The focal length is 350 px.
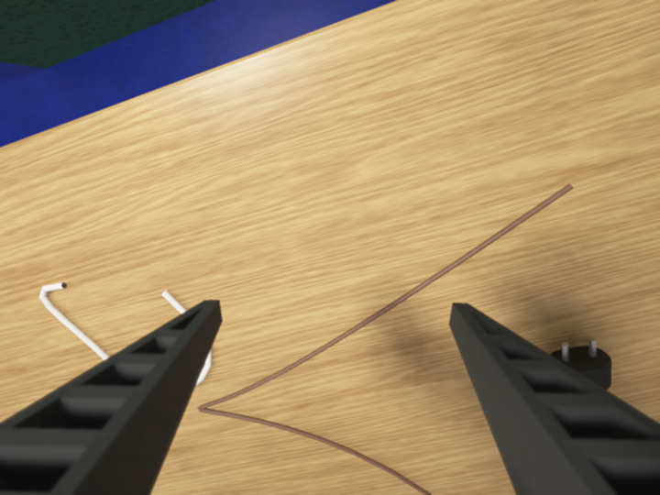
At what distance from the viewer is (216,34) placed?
89.5 centimetres

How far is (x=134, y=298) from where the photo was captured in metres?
0.273

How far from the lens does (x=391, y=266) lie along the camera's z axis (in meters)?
0.254

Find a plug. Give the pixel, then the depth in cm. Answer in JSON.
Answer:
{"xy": [588, 361], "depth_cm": 25.6}

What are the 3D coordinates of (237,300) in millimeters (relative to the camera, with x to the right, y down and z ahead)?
(-71, 41, 270)

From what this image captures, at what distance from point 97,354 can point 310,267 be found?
19.9 centimetres

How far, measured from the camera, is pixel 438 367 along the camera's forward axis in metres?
0.285

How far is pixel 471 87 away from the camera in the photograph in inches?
8.27

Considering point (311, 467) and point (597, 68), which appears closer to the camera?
point (597, 68)

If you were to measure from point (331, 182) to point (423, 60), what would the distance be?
0.090m

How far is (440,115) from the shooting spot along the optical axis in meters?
0.216

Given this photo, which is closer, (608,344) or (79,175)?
(79,175)

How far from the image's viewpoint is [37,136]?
0.231m

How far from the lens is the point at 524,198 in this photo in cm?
23.3

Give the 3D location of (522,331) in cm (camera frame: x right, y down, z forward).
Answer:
(14.8, 6.4, 27.0)

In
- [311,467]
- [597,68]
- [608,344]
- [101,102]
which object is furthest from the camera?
[101,102]

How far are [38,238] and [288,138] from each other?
0.200 metres

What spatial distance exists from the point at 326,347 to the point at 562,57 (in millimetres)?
245
